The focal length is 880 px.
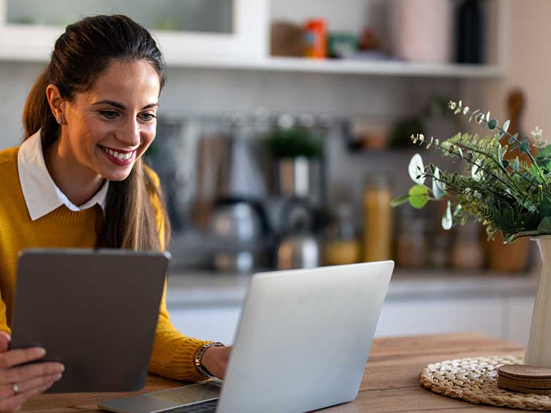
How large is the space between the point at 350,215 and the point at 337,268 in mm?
2056

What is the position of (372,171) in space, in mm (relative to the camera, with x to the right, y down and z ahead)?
(378, -136, 3443)

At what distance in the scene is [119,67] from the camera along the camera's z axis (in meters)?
1.50

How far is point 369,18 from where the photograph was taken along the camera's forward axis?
3363 mm

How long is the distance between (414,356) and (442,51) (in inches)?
71.9

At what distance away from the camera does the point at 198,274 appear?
3.03m

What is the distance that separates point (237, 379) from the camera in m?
1.10

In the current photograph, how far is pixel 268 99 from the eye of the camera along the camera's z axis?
3265 millimetres

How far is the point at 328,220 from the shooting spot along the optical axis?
10.7ft

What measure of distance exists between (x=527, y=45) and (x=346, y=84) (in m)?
0.67

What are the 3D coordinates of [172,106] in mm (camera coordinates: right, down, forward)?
(-371, -361, 3149)

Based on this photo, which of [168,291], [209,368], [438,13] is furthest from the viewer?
[438,13]

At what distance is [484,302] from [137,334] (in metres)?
2.03

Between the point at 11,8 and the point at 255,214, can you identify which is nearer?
the point at 11,8

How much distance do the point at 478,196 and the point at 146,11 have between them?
167 cm

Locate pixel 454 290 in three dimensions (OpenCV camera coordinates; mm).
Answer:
(585, 276, 2898)

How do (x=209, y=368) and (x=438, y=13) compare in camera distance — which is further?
(x=438, y=13)

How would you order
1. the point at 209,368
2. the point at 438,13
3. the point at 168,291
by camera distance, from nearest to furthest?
1. the point at 209,368
2. the point at 168,291
3. the point at 438,13

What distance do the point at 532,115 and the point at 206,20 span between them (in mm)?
1165

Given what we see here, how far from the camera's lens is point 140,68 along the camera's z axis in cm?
152

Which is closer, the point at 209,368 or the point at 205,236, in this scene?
the point at 209,368

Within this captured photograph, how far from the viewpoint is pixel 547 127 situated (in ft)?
9.84

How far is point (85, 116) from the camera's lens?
1504 millimetres
